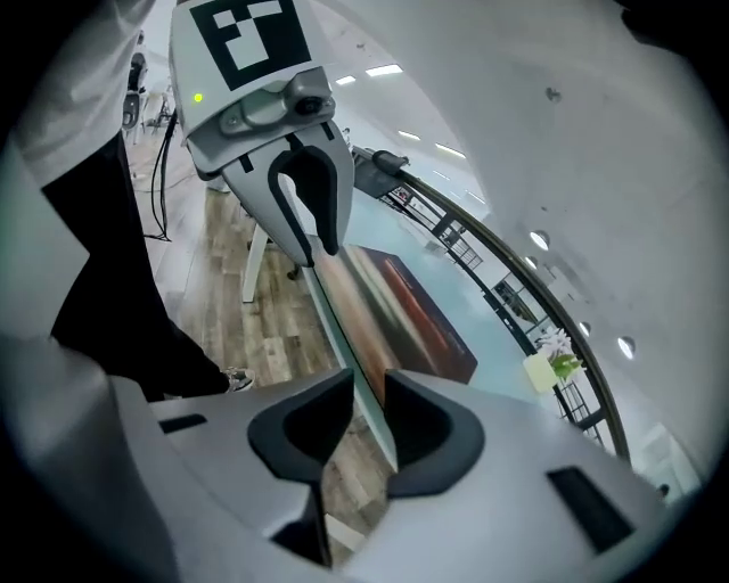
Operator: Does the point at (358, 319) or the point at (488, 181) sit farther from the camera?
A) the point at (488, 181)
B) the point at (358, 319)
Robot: A) the point at (488, 181)
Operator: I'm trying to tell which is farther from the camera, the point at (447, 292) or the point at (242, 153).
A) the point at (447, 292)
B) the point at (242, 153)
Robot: A) the point at (447, 292)
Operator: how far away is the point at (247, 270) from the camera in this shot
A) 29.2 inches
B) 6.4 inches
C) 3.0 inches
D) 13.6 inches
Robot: A) 29.2 inches
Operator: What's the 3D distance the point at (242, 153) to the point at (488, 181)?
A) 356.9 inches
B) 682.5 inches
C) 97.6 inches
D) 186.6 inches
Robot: D) 186.6 inches
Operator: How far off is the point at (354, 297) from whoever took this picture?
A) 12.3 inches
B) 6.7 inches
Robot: B) 6.7 inches
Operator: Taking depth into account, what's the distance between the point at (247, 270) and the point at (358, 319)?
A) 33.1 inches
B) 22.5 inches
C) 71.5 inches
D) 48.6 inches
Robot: A) 33.1 inches
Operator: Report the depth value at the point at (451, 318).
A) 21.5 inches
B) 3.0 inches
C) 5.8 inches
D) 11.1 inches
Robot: D) 11.1 inches
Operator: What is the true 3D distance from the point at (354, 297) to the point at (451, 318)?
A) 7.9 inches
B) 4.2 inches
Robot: A) 7.9 inches
